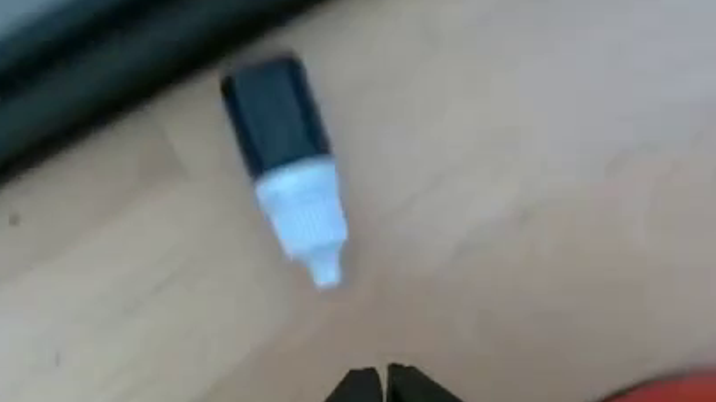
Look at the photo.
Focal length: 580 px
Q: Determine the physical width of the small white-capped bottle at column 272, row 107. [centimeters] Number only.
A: 1.8
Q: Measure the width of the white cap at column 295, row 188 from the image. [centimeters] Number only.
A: 1.5
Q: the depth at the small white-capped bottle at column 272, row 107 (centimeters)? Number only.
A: 12.0
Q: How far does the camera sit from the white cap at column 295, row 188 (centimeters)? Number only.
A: 12.0
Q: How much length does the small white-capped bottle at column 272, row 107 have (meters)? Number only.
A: 0.050
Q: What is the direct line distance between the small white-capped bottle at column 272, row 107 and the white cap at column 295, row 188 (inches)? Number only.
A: 0.7
